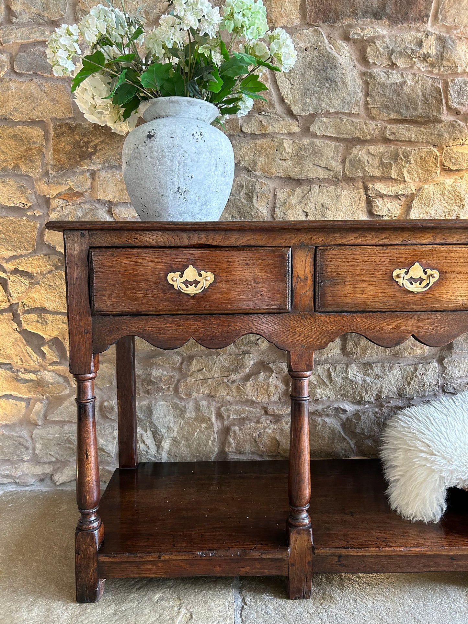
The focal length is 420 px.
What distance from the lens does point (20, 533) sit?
4.32 feet

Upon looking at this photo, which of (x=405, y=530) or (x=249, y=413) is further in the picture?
(x=249, y=413)

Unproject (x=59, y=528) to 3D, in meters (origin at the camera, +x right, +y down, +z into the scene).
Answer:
(-0.56, 0.70, 1.34)

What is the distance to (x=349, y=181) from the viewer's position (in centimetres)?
149

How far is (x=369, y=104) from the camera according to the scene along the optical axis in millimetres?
1467

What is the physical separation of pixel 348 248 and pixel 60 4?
134 cm

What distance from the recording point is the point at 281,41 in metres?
1.11

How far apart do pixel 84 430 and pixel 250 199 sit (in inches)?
37.0

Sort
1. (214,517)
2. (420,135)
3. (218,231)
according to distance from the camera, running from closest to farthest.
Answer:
(218,231) < (214,517) < (420,135)

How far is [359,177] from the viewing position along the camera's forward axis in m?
1.49

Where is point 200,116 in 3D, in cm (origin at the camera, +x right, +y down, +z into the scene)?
(-9, -52, 111)

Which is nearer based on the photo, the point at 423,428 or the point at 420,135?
the point at 423,428

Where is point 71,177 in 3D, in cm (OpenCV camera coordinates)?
(-58, -48, 149)

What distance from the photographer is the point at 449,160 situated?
148cm

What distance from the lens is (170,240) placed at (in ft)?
3.15

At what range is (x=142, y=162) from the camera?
104cm

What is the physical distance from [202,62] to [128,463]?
1276 mm

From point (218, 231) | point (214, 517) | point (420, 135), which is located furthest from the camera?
point (420, 135)

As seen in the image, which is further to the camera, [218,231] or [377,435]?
[377,435]

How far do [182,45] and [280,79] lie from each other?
488mm

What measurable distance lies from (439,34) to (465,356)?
114 cm

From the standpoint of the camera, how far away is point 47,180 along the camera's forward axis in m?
1.49

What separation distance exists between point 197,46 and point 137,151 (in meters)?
0.31
